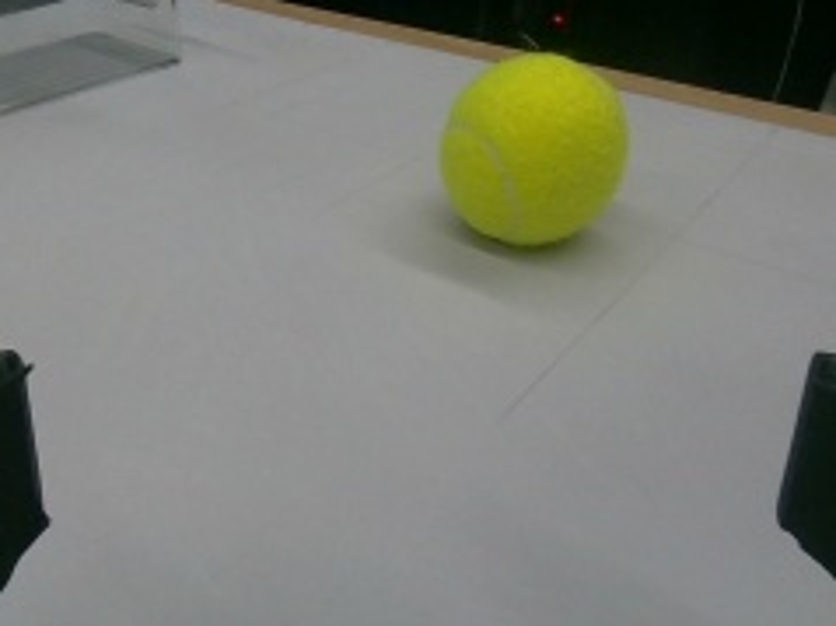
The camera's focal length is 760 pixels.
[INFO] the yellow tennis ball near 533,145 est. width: 6.2 cm
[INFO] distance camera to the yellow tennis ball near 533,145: 24.5 cm
